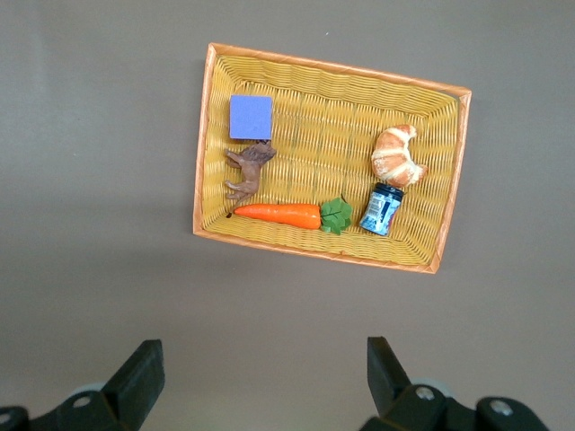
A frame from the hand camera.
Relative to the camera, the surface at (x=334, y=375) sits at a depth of 63.5 cm.
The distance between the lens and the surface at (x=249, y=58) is 49.5 cm.
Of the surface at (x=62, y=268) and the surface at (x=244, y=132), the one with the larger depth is the surface at (x=62, y=268).
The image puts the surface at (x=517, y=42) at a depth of 55.8 cm.
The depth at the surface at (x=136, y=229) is 59.4 cm.
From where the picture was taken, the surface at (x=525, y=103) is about 57.1 cm away.
